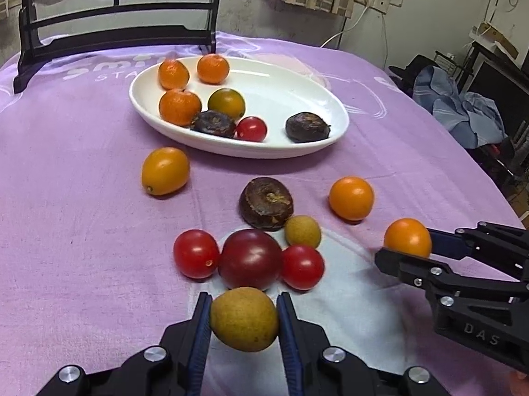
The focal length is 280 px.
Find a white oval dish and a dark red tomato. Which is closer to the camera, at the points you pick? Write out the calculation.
White oval dish: at (294, 94), depth ≈ 37.0 cm
Dark red tomato: at (250, 258), depth ≈ 15.9 cm
Depths: 15.9 < 37.0
Answer: dark red tomato
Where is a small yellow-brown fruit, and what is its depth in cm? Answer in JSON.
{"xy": [244, 319], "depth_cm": 10.2}
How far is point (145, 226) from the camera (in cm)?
19.9
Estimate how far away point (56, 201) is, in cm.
19.7
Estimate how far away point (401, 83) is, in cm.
104.6
